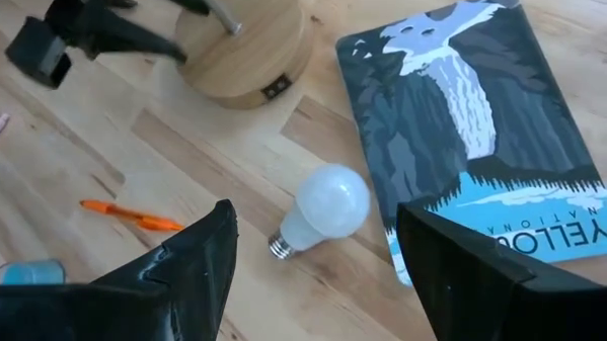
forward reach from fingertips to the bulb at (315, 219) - 11 centimeters
